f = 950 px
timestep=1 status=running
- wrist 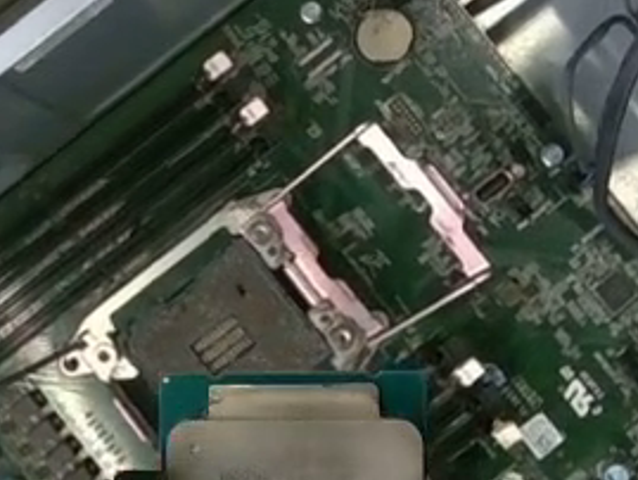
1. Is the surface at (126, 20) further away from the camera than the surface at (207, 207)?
no
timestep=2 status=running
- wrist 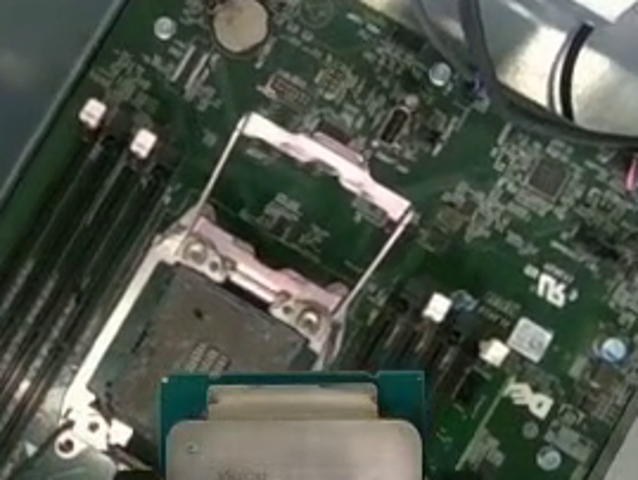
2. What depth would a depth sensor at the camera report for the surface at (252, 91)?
approximately 33.6cm
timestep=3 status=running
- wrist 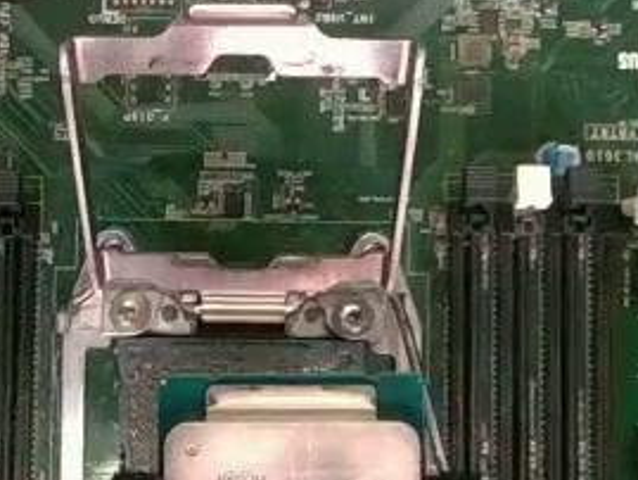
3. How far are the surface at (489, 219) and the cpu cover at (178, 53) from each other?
approximately 7.5cm
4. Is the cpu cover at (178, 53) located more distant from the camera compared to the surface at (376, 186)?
no
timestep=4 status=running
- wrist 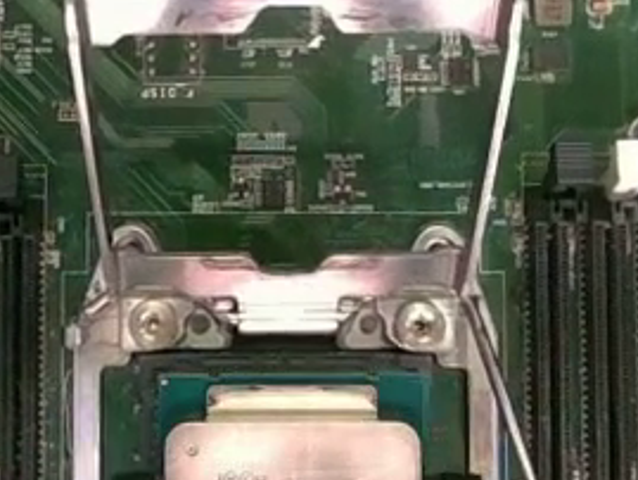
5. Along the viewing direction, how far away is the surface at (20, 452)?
approximately 16.9cm
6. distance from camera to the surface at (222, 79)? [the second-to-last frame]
approximately 20.1cm
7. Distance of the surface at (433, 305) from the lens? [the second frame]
approximately 32.4cm
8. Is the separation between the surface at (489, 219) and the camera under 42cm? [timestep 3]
yes
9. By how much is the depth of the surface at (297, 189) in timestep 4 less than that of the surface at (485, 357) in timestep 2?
15.3cm
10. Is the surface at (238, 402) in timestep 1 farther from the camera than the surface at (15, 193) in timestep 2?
no
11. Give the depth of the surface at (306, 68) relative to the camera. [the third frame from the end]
approximately 33.7cm
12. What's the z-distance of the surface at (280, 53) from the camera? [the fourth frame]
approximately 17.0cm
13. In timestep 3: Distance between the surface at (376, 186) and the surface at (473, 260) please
approximately 2.5cm
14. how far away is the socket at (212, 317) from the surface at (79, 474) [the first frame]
approximately 7.1cm
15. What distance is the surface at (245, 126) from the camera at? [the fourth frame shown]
approximately 17.0cm
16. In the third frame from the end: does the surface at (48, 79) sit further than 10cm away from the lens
yes
